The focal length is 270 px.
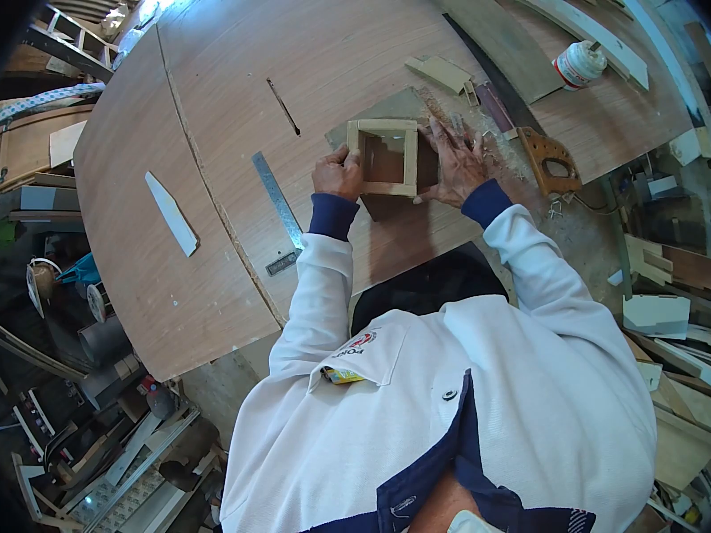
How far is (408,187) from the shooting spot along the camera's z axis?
39.7 cm

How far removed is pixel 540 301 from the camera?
30.7 centimetres

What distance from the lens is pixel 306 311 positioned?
0.345 metres

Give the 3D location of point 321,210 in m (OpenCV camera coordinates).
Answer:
(-0.046, -0.074, 0.355)

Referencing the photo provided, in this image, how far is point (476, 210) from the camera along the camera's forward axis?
36.0 centimetres

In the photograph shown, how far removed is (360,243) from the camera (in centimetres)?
53.2

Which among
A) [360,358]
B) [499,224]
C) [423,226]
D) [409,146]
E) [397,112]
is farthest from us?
[423,226]

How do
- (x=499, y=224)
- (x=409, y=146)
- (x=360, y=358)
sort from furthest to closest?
(x=409, y=146)
(x=499, y=224)
(x=360, y=358)

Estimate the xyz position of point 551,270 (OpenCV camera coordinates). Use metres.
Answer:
(0.255, 0.004, 0.289)

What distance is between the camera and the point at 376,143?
437 mm

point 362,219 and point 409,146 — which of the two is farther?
point 362,219

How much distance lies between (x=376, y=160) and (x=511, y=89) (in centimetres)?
31.3

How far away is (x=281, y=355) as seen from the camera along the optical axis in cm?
34.5

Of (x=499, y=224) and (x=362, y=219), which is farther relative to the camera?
(x=362, y=219)

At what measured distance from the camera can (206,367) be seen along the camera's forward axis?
1837 mm

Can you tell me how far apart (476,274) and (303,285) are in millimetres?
315

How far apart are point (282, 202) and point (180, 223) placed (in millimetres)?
318

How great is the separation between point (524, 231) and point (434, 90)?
32.0 cm

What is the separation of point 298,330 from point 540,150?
509 mm

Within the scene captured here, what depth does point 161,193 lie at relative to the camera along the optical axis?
605mm

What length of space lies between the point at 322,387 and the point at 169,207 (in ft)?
2.121

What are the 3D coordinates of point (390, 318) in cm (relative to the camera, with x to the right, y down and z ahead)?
(4.5, 6.6, 34.4)
